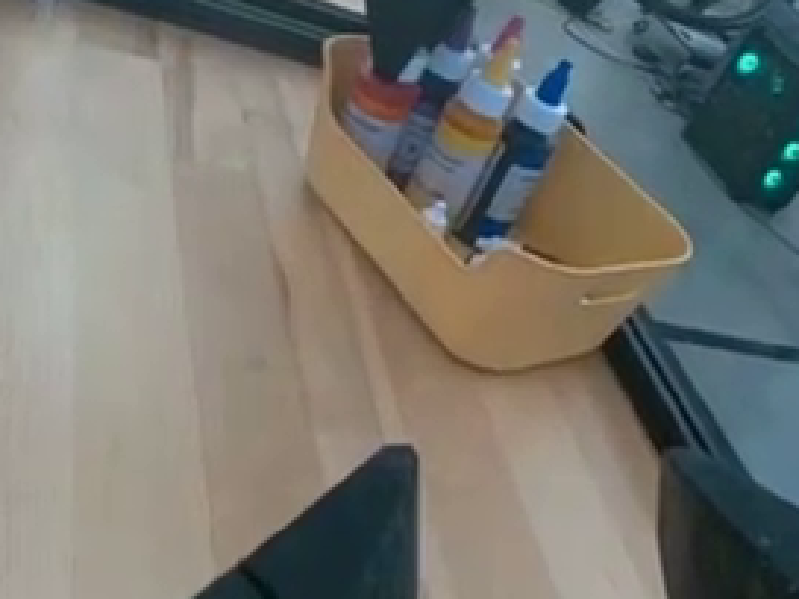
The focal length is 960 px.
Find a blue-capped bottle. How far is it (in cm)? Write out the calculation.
Position in the image: (530, 139)
Edges: (477, 242), (570, 65)
Size in the image = sqrt((570 - 477)^2 + (242 - 65)^2) = 200 px
Real size ≈ 11.1 cm
Depth = focal length * real size / size in the image = 960 * 11.1 / 200 = 53.3 cm
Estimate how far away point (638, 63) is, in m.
4.086
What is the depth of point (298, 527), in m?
0.085
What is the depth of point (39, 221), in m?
0.423
